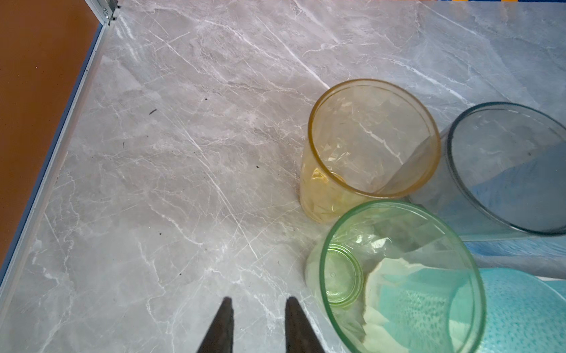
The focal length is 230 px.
<question>What depth would a depth sensor at the camera report for point (322, 8)? (in centimeters)</question>
<answer>40.1 centimeters</answer>
<question>How far are point (142, 6) and point (494, 117) from each other? (in centimeters)</question>
<answer>50.9 centimeters</answer>
<question>Would point (142, 6) be farther from the viewpoint than point (500, 116)? Yes or no?</question>
<answer>yes</answer>
<question>closer one? point (271, 88) / point (195, 203)</question>
<answer>point (195, 203)</answer>
